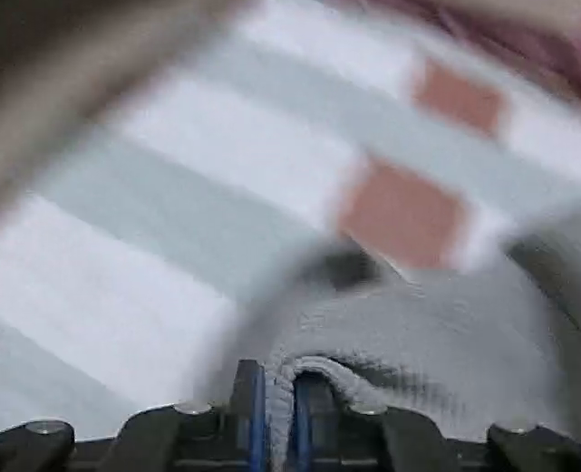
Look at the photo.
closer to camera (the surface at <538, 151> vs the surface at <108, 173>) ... surface at <108, 173>
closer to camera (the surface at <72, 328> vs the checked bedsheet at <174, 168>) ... surface at <72, 328>
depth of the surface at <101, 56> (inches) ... 14
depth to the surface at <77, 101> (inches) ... 14
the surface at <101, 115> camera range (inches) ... 15
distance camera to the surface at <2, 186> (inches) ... 13
